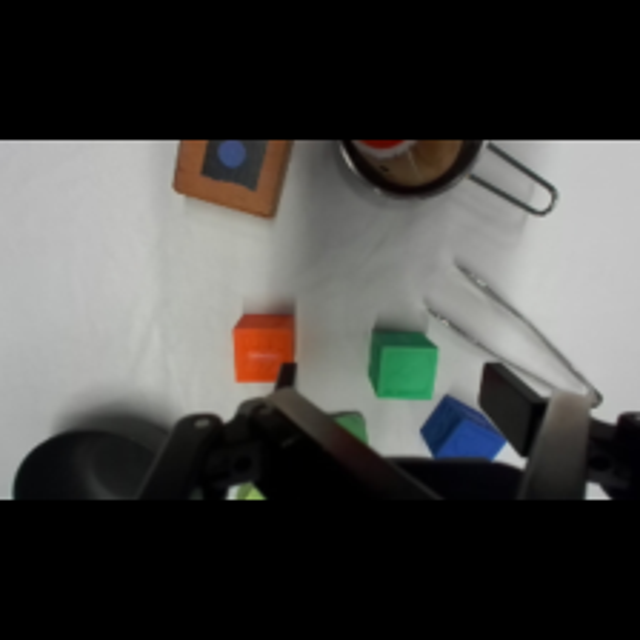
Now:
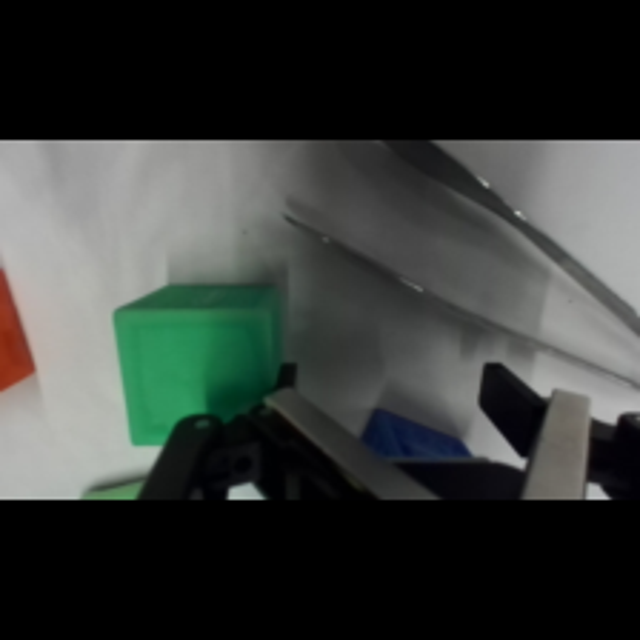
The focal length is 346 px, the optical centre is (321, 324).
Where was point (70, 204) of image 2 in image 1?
[332, 291]
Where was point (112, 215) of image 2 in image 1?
[349, 297]
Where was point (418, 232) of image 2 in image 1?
[477, 317]
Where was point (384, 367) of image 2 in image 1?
[453, 374]
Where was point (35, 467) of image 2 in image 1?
hidden
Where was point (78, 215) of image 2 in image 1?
[334, 296]
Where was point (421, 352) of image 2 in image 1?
[471, 369]
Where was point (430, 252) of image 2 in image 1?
[481, 326]
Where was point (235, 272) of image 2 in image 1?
[395, 326]
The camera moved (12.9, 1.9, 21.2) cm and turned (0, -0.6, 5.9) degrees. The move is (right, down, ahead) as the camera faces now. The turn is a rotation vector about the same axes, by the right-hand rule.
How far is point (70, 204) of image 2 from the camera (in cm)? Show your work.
Same point in image 1: (332, 291)
Lens distortion: small
Without the rotation = (332, 291) rotated by (0, 0.6, -5.9) degrees = (332, 290)
Disparity in x = 332 - 70 = 262 px
Pixels from centre = 332 - 321 = 11 px
Depth = (focal length × move right - pixels from centre × move ahead) / disparity = (346 × 12.9 - 11 × 21.2) / 262 = (4463.4 - 233.2) / 262 = 4230.2 / 262 = 16.1 cm
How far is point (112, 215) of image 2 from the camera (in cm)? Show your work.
Same point in image 1: (349, 297)
Lens distortion: small
Without the rotation = (349, 297) rotated by (0, 0.6, -5.9) degrees = (350, 294)
Disparity in x = 350 - 112 = 238 px
Pixels from centre = 350 - 321 = 29 px
Depth = (focal length × move right - pixels from centre × move ahead) / disparity = (346 × 12.9 - 29 × 21.2) / 238 = (4463.4 - 614.8) / 238 = 3848.6 / 238 = 16.2 cm
